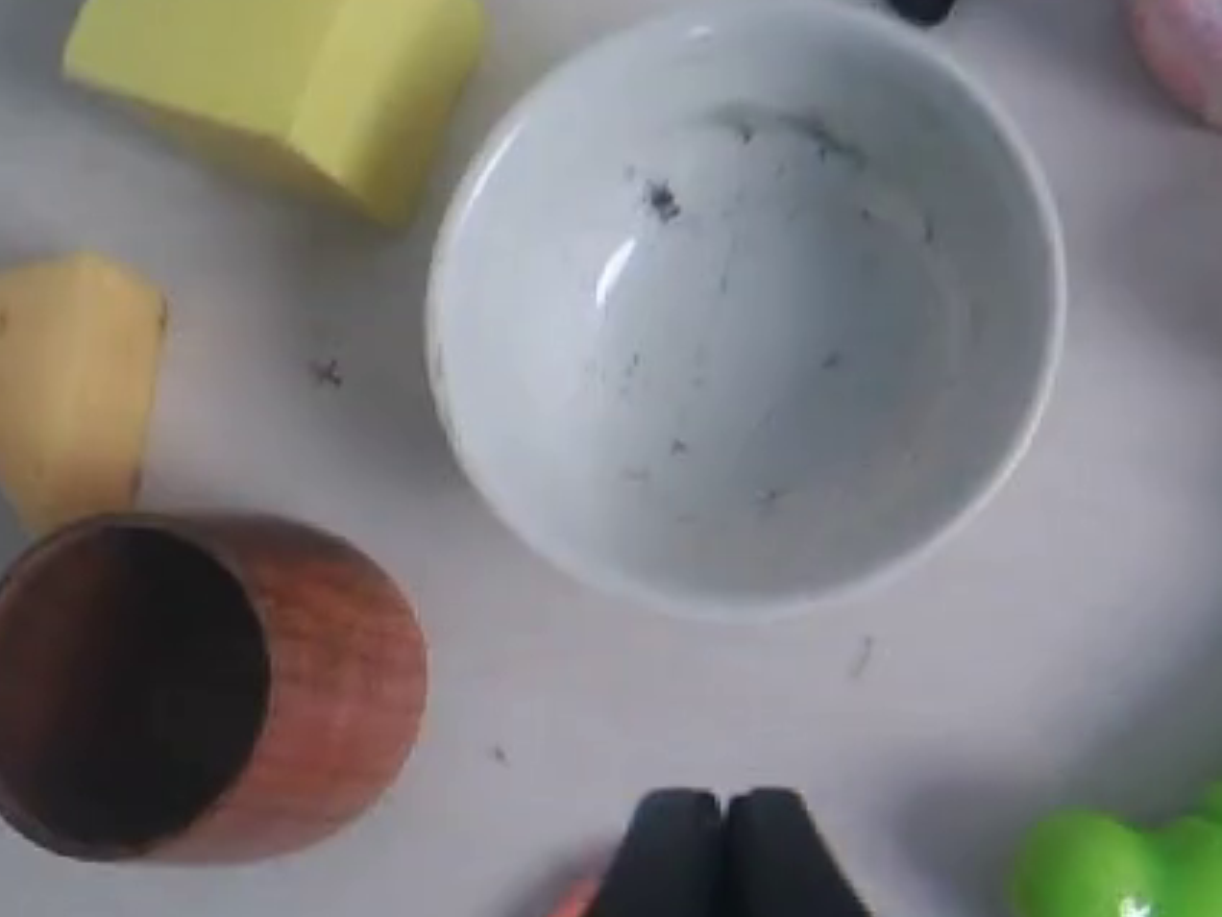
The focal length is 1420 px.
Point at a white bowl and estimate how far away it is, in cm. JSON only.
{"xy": [750, 289], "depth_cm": 32.1}
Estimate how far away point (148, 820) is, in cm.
29.1
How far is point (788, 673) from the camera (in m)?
0.316
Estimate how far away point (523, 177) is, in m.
0.297
